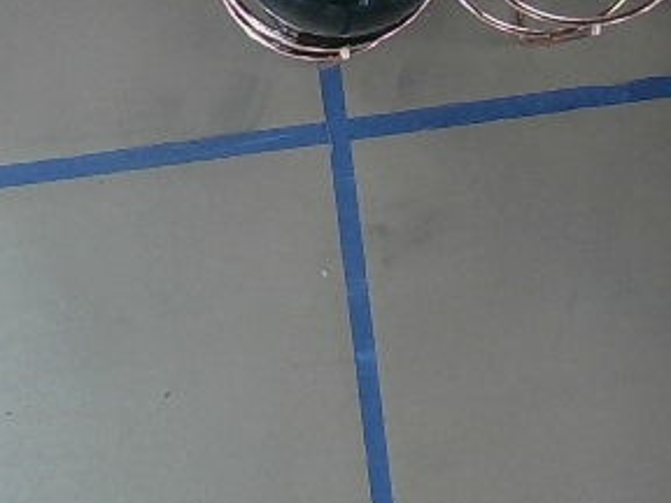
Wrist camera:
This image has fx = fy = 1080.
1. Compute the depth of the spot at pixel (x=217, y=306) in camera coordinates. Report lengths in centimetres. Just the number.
48.8
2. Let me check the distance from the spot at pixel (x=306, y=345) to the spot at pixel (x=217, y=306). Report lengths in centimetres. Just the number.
4.4
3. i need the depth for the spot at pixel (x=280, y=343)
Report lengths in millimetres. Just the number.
491
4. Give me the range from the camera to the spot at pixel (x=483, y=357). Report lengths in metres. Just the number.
0.496
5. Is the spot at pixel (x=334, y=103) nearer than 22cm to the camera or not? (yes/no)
no
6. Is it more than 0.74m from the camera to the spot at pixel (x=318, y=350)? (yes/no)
no
